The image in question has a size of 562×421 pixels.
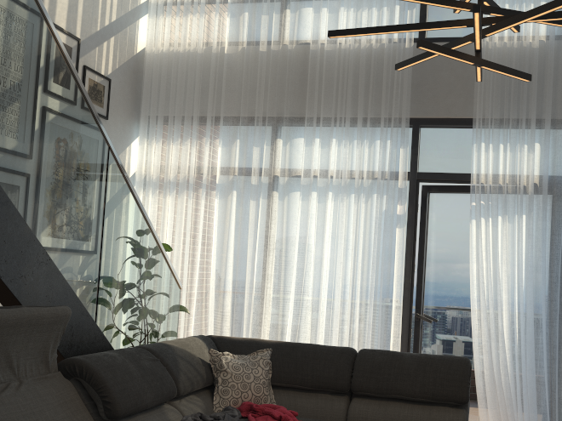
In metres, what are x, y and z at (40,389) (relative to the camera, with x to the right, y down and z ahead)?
(-0.93, 0.69, 2.90)

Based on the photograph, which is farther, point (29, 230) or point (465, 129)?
point (465, 129)

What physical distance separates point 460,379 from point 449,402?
0.46 feet

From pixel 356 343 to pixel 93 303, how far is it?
8.80ft

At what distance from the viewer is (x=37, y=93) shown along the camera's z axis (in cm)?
319

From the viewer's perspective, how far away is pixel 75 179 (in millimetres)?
3504

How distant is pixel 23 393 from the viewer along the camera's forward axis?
9.16 ft

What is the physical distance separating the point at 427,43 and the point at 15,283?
6.01 feet

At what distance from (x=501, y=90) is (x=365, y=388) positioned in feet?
9.32

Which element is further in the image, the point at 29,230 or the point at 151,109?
the point at 151,109

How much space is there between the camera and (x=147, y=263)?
14.0 ft

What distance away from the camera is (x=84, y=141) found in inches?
141

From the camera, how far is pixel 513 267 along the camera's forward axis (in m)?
5.55

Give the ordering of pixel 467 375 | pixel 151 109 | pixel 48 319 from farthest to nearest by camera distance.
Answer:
1. pixel 151 109
2. pixel 467 375
3. pixel 48 319

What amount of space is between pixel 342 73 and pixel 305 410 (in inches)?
117

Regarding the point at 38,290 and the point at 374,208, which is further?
the point at 374,208

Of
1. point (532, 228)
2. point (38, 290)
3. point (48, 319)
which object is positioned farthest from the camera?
point (532, 228)

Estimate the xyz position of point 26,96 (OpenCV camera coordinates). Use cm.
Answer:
(-104, -47, 312)

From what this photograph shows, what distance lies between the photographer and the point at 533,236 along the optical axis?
18.7ft

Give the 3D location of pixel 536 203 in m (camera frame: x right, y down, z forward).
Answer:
(1.93, -0.05, 5.71)

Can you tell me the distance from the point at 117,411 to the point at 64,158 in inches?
45.2

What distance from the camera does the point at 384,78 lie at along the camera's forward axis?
19.7 ft

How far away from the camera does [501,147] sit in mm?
5808
